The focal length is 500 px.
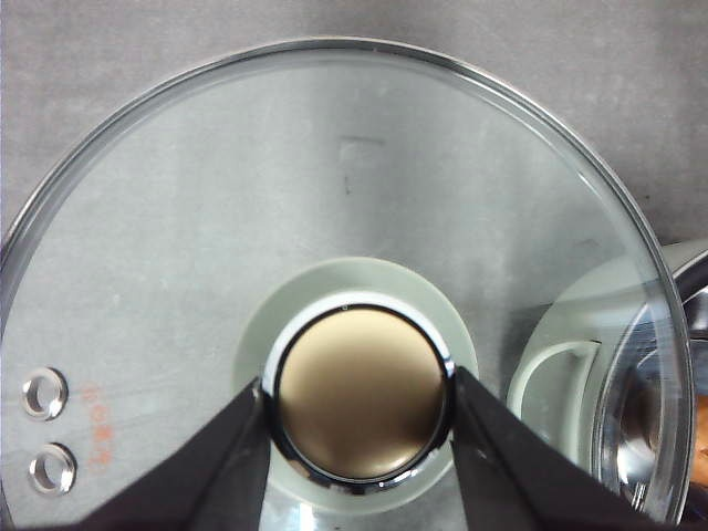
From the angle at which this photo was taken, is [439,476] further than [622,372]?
No

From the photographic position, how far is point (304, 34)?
1.378 ft

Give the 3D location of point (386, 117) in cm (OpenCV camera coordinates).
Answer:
(1.4, -11.7, 39.9)

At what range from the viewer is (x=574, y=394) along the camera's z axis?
25.2cm

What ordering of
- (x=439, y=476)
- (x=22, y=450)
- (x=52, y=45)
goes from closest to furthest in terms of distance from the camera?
1. (x=439, y=476)
2. (x=22, y=450)
3. (x=52, y=45)

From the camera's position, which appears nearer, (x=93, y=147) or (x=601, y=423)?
(x=93, y=147)

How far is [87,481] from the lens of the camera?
360 mm

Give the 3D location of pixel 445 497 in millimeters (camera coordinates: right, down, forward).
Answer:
(12, 35, 76)

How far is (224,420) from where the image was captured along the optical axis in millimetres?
81

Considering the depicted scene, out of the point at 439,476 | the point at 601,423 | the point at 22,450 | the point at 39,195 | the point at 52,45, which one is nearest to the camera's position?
the point at 439,476

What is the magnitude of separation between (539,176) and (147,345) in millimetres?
326

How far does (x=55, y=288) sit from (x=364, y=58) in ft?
1.044

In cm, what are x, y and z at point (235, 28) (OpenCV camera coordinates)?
(-10.9, -19.4, 41.4)

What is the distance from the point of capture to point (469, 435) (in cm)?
8.7

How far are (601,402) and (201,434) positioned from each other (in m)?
0.215

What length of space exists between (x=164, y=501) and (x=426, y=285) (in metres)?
0.116

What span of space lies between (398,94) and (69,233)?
10.92 inches

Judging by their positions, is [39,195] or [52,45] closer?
[39,195]

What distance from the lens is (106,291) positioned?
15.01 inches

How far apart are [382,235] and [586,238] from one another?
0.154 m

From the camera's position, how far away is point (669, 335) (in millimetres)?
173

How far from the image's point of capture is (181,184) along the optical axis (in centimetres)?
39.4

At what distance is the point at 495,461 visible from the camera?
0.075 metres
